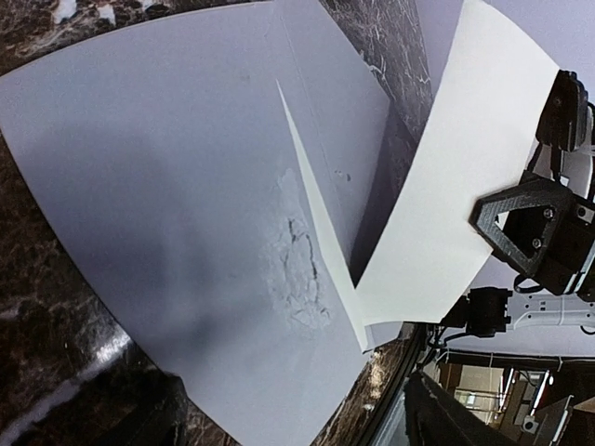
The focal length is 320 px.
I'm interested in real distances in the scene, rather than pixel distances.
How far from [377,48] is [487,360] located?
80.8cm

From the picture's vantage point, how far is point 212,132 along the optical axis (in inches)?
4.17

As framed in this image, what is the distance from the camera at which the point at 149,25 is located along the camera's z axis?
8.0 centimetres

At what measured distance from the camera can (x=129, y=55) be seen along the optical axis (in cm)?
7.7

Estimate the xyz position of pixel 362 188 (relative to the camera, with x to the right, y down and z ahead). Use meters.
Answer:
(0.051, -0.025, 0.220)

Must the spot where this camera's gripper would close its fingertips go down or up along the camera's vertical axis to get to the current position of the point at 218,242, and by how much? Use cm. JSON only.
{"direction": "up", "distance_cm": 4.8}

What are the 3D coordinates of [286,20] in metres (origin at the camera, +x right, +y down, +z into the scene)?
(-0.001, -0.106, 0.143)

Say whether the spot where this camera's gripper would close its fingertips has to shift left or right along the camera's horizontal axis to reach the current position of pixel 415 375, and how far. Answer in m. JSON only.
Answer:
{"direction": "right", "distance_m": 0.037}

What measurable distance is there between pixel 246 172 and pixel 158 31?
6.2cm

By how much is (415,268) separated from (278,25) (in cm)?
15.0

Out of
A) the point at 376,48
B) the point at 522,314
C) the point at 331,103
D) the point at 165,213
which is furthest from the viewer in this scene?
the point at 522,314

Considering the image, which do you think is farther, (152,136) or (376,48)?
(376,48)

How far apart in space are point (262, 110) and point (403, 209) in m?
0.081

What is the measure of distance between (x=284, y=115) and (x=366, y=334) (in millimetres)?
177

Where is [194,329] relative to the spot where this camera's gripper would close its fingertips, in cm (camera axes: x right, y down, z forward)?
(-3.4, -1.9, 0.8)

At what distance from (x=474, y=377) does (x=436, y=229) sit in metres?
5.362

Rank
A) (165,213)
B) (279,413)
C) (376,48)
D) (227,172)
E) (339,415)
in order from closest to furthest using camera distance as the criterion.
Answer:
(165,213)
(227,172)
(279,413)
(339,415)
(376,48)

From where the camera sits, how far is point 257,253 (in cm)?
12.7

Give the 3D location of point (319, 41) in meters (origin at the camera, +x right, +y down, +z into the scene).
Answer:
(0.018, -0.111, 0.172)

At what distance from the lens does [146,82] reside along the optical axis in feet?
0.270

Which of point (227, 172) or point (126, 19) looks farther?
point (227, 172)

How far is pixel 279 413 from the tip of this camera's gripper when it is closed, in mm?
65

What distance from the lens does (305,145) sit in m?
0.156

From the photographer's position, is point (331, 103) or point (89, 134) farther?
point (331, 103)

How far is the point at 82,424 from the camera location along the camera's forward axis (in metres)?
0.064

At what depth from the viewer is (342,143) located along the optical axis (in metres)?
0.194

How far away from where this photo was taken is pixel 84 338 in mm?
68
